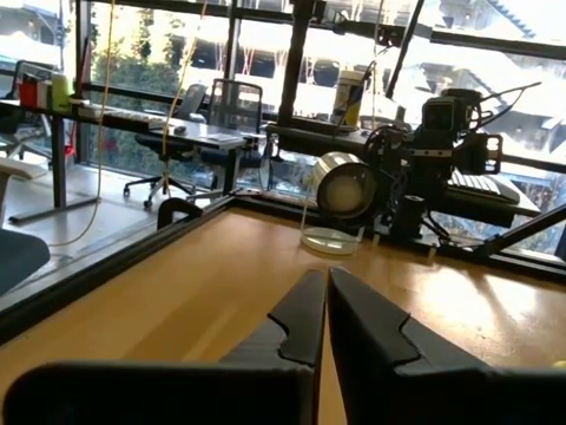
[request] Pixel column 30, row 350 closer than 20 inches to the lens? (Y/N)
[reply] Y.
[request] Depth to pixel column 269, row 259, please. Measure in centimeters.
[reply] Roughly 60.5 centimeters.
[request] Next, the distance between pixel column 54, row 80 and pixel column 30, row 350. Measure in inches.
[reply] Estimated: 96.9 inches.
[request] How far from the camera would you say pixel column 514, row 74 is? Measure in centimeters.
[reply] 309.4 centimeters from the camera.
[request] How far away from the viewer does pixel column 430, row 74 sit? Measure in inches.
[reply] About 127.2 inches from the camera.
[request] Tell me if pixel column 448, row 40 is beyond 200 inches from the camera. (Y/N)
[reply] N.
